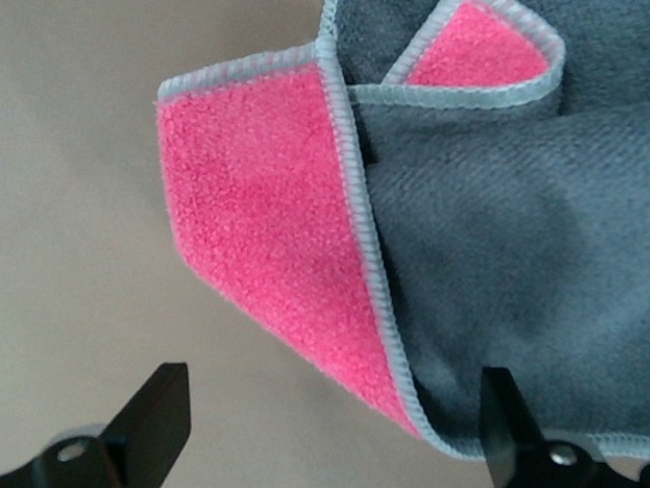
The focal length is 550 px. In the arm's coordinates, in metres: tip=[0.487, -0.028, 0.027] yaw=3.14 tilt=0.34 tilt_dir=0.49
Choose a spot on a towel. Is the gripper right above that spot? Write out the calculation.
Towel: at (533, 160)
Where the gripper would land: (370, 327)
Error right in the picture ≈ 0.052 m
Error up in the picture ≈ 0.070 m
Picture right, in the arm's axes = (cos(yaw), sin(yaw)) = (cos(3.14), sin(3.14)) = (-1.000, 0.002)
Picture up, in the arm's axes = (-sin(yaw), cos(yaw)) = (-0.002, -1.000)
Move = error right × picture right + error up × picture up = 0.052 × (-1.000, 0.002) + 0.070 × (-0.002, -1.000) = (-0.052, -0.070) m
Target = tip + move = (0.487, -0.028) + (-0.052, -0.070) = (0.435, -0.098) m
Length of the move = √((-0.052)² + (-0.070)²) = 0.087 m
Lined up (within 0.02 m)? 0.087 ≥ 0.02, so no
